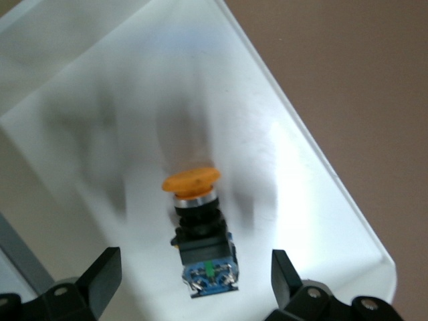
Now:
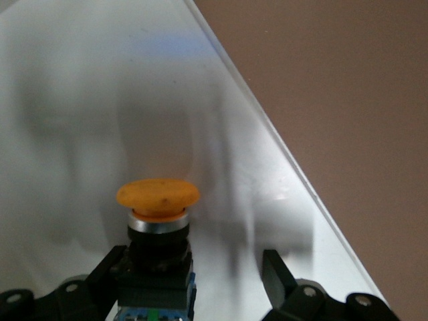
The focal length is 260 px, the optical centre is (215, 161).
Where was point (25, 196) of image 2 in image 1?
[109, 180]
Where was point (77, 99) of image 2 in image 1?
[151, 105]
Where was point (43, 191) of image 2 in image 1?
[124, 176]
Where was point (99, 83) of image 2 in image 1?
[169, 92]
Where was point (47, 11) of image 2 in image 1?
[130, 39]
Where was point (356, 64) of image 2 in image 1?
[359, 67]
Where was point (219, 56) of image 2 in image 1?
[261, 71]
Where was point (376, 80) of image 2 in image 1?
[377, 81]
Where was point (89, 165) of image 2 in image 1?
[160, 155]
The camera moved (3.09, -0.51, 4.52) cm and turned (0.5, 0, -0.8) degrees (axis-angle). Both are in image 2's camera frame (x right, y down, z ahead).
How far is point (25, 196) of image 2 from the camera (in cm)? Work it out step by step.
Match in image 1: (109, 180)
Lens distortion: small
Corrected for the turn = (109, 180) rotated by (-0.5, 0, 0.8) degrees = (109, 181)
Shift in x = 109 - 25 = 84 px
Pixels from centre = 109 - 215 = -106 px
Depth = (focal length * move right - pixels from centre * move ahead) / shift = (260 * 3.09 - (-106) * 4.52) / 84 = (803.4 - (-479.12)) / 84 = 1282.52 / 84 = 15.3 cm
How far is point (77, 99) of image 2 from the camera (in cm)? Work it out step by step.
Match in image 1: (151, 105)
Lens distortion: small
Corrected for the turn = (151, 105) rotated by (-0.5, 0, 0.8) degrees = (152, 106)
Shift in x = 152 - 77 = 75 px
Pixels from centre = 152 - 215 = -63 px
Depth = (focal length * move right - pixels from centre * move ahead) / shift = (260 * 3.09 - (-63) * 4.52) / 75 = (803.4 - (-284.76)) / 75 = 1088.16 / 75 = 14.5 cm
